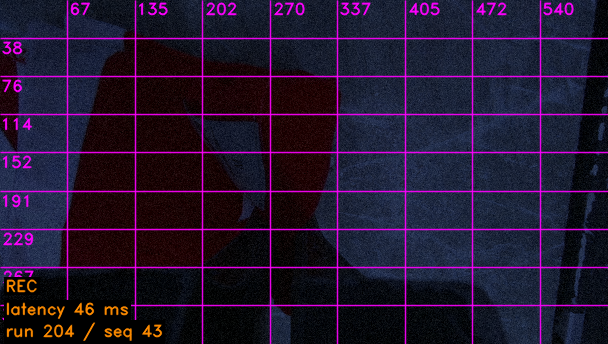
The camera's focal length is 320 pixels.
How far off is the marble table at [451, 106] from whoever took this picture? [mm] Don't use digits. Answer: One hundred fifty-seven millimetres
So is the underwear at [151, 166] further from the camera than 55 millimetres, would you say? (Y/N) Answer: Y
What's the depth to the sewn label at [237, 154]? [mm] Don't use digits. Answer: One hundred six millimetres
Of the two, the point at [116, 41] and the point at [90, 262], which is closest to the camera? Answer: The point at [116, 41]
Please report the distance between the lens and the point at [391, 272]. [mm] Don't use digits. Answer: One hundred eighty-two millimetres
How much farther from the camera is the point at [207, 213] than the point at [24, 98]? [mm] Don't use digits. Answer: Thirty-three millimetres
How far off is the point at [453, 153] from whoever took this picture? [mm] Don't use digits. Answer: One hundred sixty-five millimetres
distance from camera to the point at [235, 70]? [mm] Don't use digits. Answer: One hundred twenty-eight millimetres
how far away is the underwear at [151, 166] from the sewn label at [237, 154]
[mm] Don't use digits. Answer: Fifty-one millimetres
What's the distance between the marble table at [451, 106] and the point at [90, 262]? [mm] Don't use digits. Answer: One hundred eighty-two millimetres
